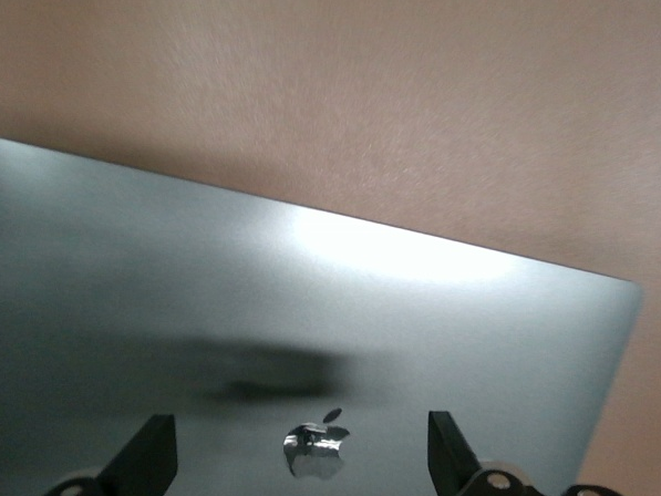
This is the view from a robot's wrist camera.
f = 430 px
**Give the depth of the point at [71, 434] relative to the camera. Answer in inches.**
7 inches

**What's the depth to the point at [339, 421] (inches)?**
8 inches

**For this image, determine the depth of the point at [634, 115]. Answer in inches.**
8 inches

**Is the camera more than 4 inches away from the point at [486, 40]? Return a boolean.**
True

